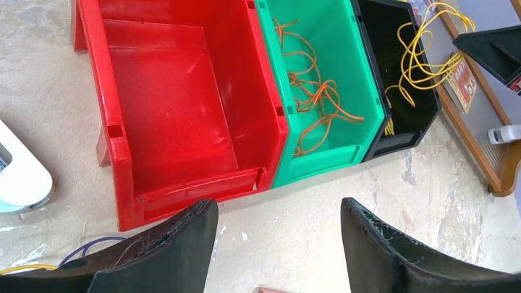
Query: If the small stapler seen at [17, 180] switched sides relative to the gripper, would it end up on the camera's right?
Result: Yes
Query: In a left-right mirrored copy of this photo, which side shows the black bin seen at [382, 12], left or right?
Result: Left
